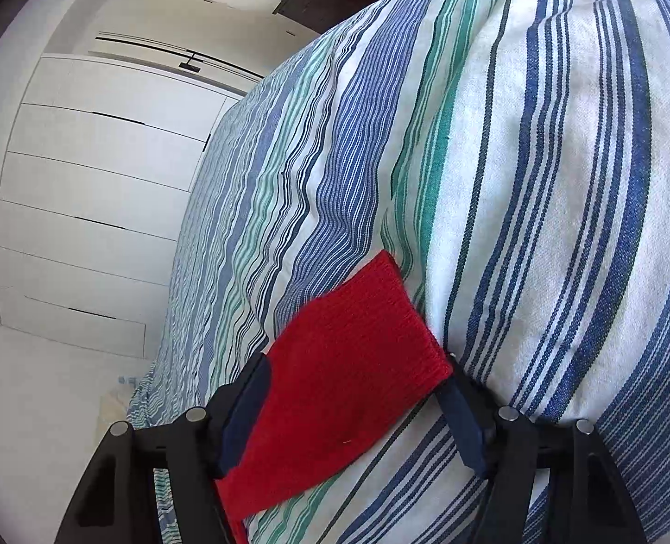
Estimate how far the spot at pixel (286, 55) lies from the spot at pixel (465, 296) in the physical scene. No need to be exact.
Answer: roughly 282 centimeters
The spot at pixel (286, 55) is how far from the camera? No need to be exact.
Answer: roughly 203 centimeters
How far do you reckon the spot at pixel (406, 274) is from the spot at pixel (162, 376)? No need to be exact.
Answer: roughly 154 centimeters
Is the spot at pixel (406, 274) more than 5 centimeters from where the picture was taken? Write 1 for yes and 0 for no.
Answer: 1
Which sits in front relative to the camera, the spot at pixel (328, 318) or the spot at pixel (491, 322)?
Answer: the spot at pixel (491, 322)
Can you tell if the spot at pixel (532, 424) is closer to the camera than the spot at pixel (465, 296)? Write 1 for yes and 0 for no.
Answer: 1
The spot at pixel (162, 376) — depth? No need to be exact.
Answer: roughly 122 centimeters
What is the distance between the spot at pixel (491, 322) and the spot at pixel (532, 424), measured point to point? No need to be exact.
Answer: roughly 4 centimeters
